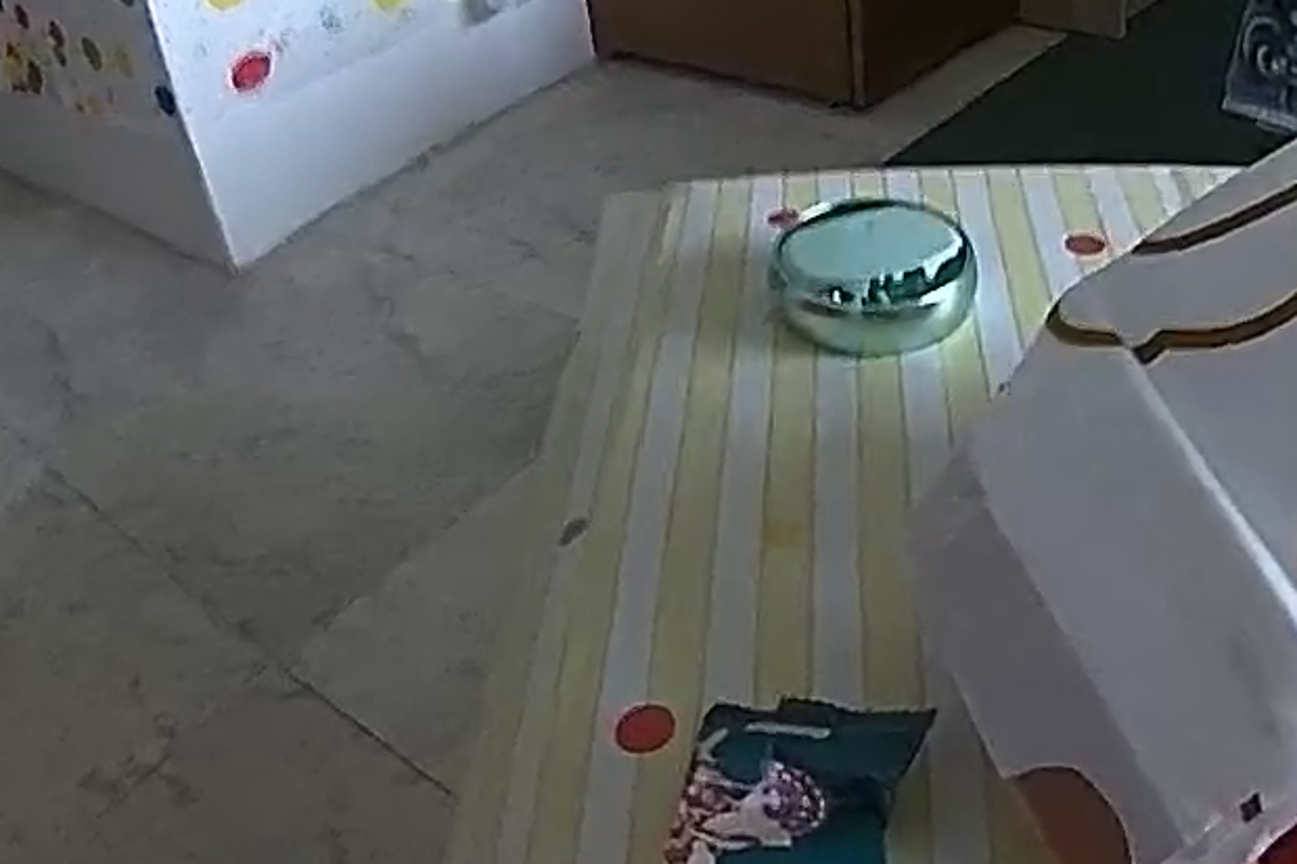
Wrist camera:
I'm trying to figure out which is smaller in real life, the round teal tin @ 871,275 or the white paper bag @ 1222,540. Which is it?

the round teal tin

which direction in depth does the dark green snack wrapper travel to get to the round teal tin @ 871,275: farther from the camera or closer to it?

farther

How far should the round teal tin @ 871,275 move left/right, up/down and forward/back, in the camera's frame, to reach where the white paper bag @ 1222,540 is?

right 60 mm, down 90 mm and back 180 mm

